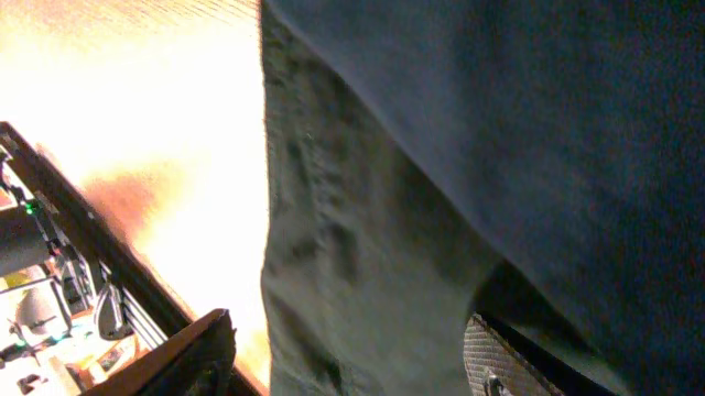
depth at point 119,51: 0.218 m.
spatial distance point 126,54 to point 410,33: 0.196 m.
depth difference (point 196,183 farther than point 410,33): 0.113 m.
estimated depth of point 101,197: 0.333 m.
point 25,184 z distance from camera: 0.390 m.
point 245,308 z distance from camera: 0.224 m.
point 126,54 depth value: 0.215 m.
